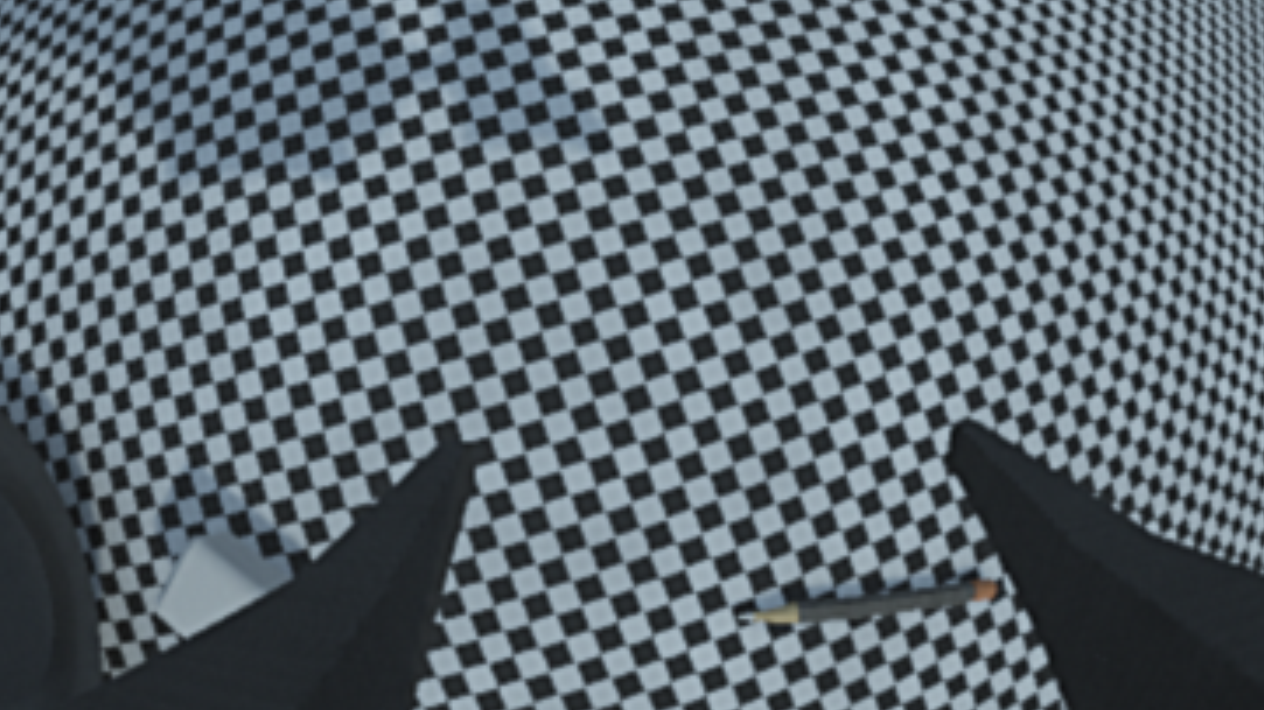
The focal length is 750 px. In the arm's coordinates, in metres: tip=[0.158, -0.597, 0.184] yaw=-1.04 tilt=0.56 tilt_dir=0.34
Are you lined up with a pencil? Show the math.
Pencil: pixel (880, 603)
Spot straight below the gripper: (647, 454)
Offset right in the image ≈ 0.069 m
Offset up in the image ≈ -0.050 m
Image right, in the arm's axes = (cos(yaw), sin(yaw)) = (cos(-1.04), sin(-1.04)) = (0.506, -0.862)
Image up, in the arm's axes = (-sin(yaw), cos(yaw)) = (0.862, 0.506)
Move = offset right × image right + offset up × image up = 0.069 × (0.506, -0.862) + (-0.050) × (0.862, 0.506) = (-0.008, -0.085) m
Target = tip + move = (0.158, -0.597) + (-0.008, -0.085) = (0.150, -0.682) m
Length of the move = √((-0.008)² + (-0.085)²) = 0.085 m
Lined up (within 0.02 m)? 0.085 ≥ 0.02, so no
